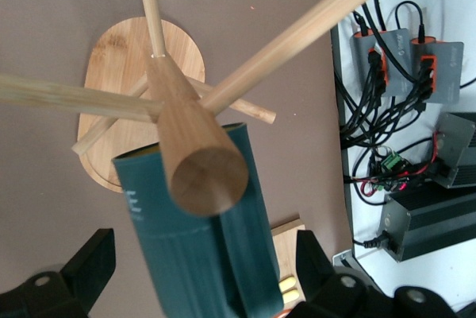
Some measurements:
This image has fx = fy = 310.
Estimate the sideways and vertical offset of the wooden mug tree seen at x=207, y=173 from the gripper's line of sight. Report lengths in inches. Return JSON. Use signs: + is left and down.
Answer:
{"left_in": -0.2, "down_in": -2.2}
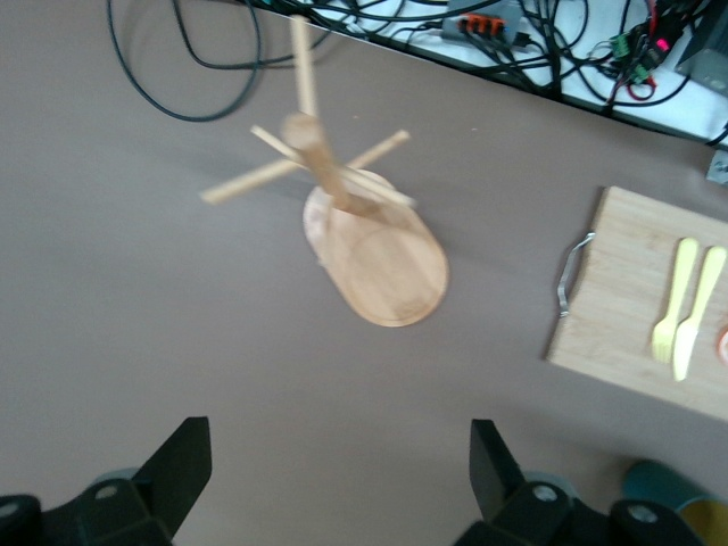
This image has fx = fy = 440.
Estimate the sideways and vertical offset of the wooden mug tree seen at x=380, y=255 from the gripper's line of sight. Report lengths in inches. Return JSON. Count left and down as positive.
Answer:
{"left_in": -1.0, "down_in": -2.2}
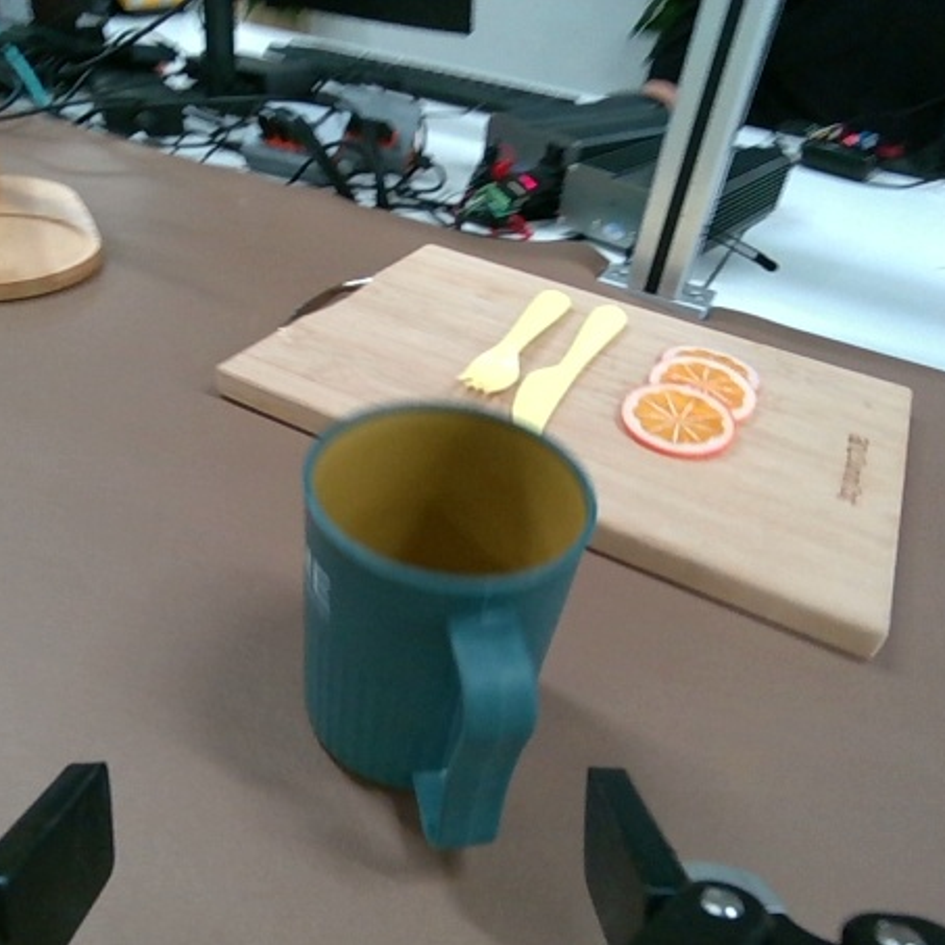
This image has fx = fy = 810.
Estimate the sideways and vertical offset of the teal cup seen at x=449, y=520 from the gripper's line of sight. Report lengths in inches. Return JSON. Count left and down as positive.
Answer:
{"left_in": -1.1, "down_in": -1.9}
